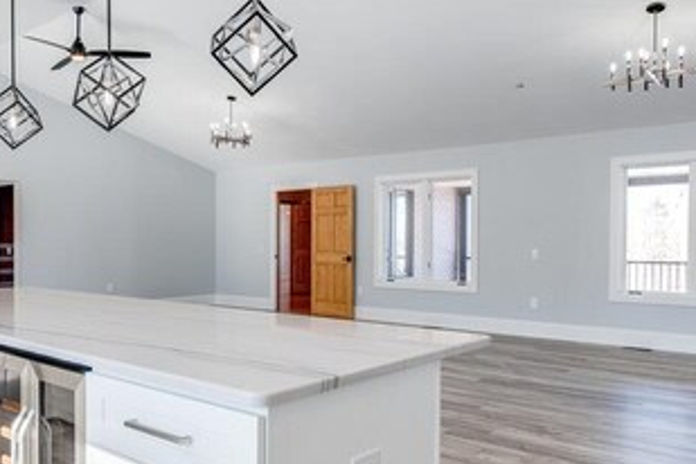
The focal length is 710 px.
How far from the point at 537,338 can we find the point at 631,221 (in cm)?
161

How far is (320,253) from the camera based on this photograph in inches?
411

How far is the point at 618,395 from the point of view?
222 inches

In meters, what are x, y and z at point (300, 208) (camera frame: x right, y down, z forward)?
(-0.89, -0.42, 12.70)

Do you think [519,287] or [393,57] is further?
[519,287]

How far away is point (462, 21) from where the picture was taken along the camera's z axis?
613 centimetres

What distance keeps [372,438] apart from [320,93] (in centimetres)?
658

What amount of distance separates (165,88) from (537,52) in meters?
4.37

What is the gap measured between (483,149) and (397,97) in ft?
5.49

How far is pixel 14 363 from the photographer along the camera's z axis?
6.64 ft

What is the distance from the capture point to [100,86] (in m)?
3.17

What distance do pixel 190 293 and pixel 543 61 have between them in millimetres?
6608

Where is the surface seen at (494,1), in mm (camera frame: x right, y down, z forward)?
(1086, -1780, 5775)

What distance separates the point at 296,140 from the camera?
31.7ft

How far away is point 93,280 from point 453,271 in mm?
5072

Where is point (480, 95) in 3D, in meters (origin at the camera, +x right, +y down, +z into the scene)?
(1.29, -1.38, 7.56)

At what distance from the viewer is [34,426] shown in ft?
6.41

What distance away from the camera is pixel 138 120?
9851 millimetres

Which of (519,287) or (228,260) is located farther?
(228,260)

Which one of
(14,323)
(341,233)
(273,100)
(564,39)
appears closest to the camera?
(14,323)

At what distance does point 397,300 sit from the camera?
31.9ft

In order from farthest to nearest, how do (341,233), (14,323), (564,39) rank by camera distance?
(341,233) > (564,39) > (14,323)

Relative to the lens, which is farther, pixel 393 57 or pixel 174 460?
pixel 393 57
